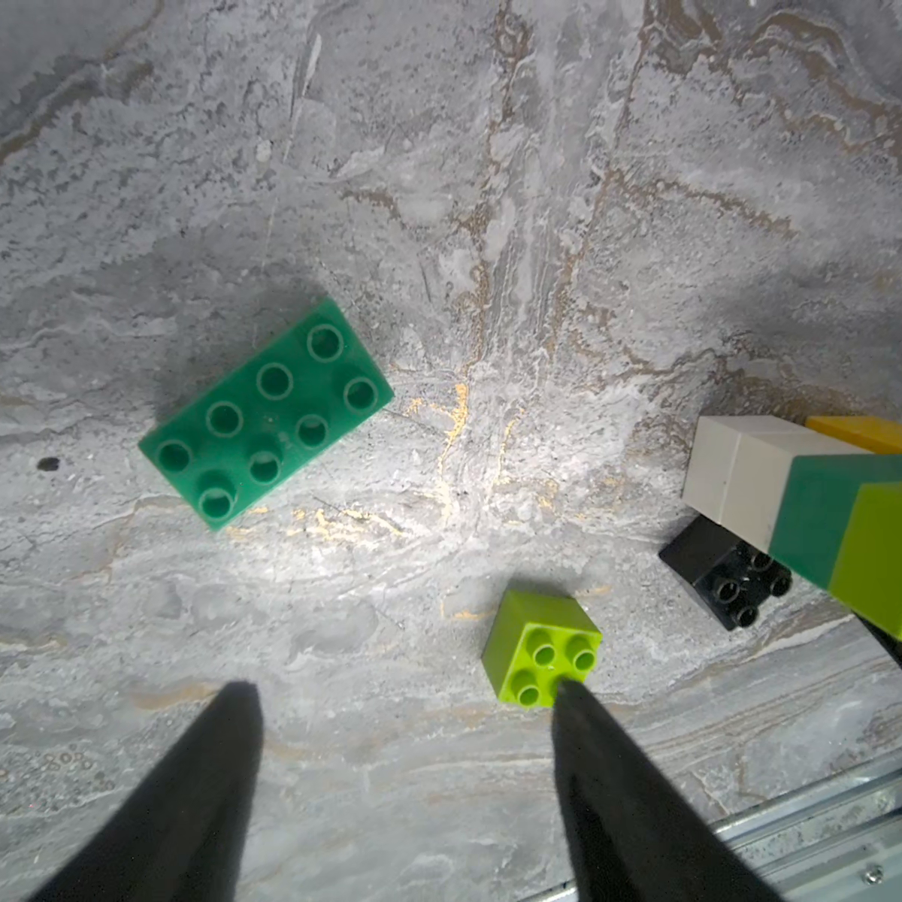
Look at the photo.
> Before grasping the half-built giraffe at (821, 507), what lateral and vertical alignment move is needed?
right 117 millimetres, up 5 millimetres
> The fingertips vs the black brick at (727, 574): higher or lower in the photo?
lower
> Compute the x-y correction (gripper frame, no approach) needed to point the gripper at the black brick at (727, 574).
right 116 millimetres, down 39 millimetres
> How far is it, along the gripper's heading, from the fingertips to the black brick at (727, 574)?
80 millimetres
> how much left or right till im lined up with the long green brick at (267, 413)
left 38 millimetres
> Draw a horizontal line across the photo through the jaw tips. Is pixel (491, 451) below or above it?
above
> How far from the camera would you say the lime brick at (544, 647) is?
174 millimetres
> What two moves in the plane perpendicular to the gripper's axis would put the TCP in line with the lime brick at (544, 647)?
right 47 millimetres, down 53 millimetres
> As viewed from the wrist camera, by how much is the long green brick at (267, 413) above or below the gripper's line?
up 30 millimetres
